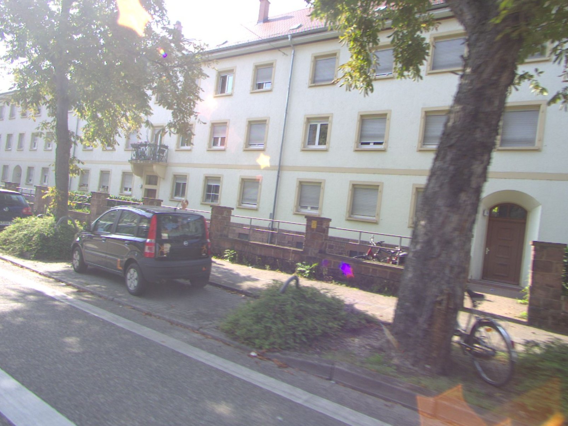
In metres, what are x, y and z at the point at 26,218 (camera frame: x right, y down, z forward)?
(-7.01, 0.14, 9.67)

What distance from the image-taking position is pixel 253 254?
10.6 metres

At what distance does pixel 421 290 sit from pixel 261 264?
6.75 meters

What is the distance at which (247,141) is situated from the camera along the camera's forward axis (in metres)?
19.1

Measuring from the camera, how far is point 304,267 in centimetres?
951

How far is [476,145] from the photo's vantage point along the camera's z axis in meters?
3.85

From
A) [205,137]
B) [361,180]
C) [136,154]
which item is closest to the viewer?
[361,180]

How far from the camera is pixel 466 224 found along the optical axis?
3.85m

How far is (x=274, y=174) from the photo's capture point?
17791 mm

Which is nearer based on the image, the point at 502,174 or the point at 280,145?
the point at 502,174

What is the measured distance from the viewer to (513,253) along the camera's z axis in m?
12.7

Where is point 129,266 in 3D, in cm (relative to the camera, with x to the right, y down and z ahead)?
(-281, 93, 637)

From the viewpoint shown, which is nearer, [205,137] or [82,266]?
[82,266]

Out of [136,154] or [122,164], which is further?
[122,164]

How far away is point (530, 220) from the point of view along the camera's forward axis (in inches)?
487

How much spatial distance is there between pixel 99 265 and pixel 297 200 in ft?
36.6

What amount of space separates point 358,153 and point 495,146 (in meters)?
11.8

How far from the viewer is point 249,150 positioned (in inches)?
737

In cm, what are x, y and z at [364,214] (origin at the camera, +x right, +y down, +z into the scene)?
(351, 8, 1530)

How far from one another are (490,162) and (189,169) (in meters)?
19.1

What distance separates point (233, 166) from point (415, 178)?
9.65 meters

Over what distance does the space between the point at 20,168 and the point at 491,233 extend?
38.6 metres

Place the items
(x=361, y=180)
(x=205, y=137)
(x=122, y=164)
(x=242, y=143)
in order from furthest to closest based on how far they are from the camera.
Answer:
1. (x=122, y=164)
2. (x=205, y=137)
3. (x=242, y=143)
4. (x=361, y=180)
